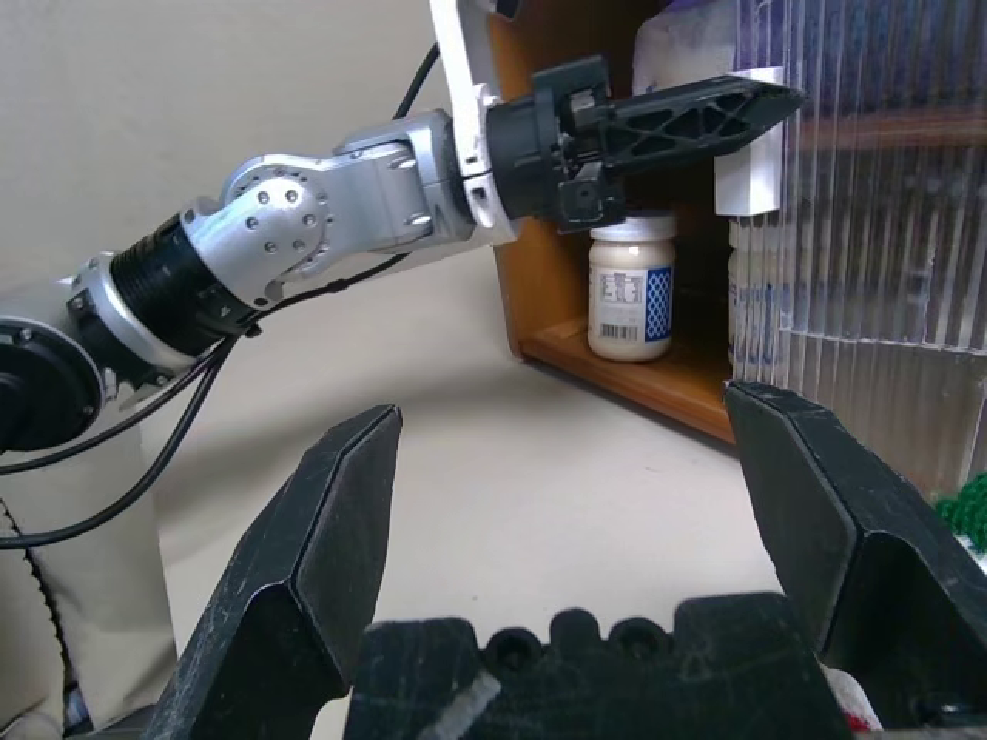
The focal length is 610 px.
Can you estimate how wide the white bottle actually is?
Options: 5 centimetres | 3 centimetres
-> 5 centimetres
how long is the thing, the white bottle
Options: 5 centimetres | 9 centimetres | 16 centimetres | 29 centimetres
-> 9 centimetres
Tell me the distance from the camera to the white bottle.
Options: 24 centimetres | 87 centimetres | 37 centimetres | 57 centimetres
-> 37 centimetres
